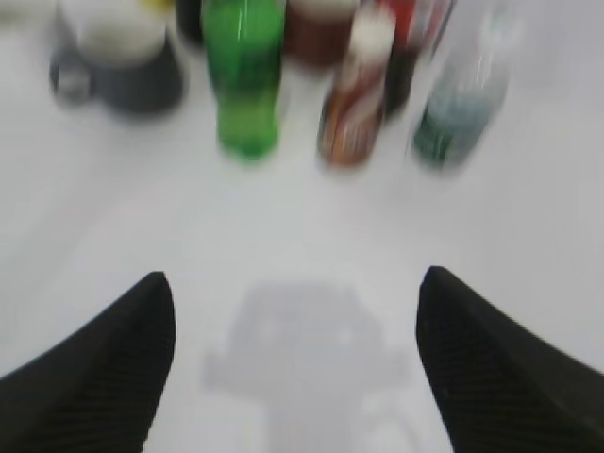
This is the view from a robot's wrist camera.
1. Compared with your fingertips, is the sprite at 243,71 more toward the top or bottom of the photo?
The sprite at 243,71 is closer to the top edge than the fingertips.
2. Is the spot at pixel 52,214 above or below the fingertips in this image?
In the image, the spot at pixel 52,214 is above the fingertips.
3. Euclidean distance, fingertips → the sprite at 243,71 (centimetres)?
The sprite at 243,71 is 27.1 cm away.
